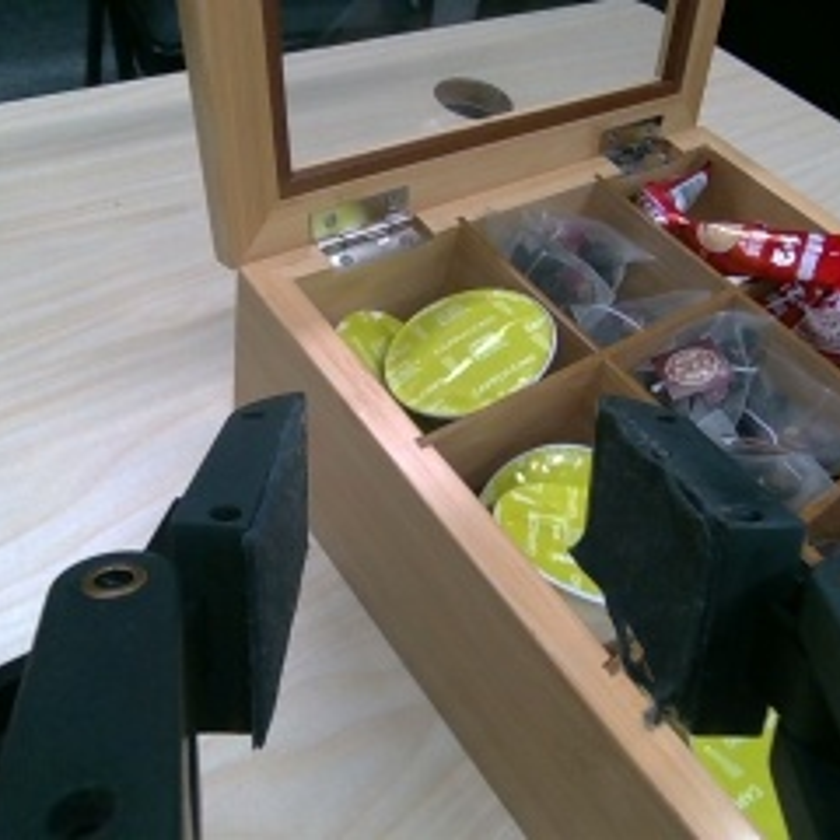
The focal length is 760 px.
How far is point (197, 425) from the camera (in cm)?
27.9
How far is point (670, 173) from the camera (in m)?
0.318
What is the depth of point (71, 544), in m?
0.242
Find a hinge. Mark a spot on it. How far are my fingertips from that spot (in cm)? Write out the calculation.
Where the fingertips would meet: at (453, 470), depth: about 11.4 cm
Hinge: at (365, 229), depth: about 24.8 cm
Ahead = object depth - fingertip depth = 24.8 - 11.4 = 13.4 cm
Right of the fingertips: about -1.7 cm
Down from the fingertips: about -7.0 cm
Total distance = sqrt(ahead^2 + right^2 + down^2) = sqrt(13.4^2 + (-1.7)^2 + (-7.0)^2) = 15.2 cm
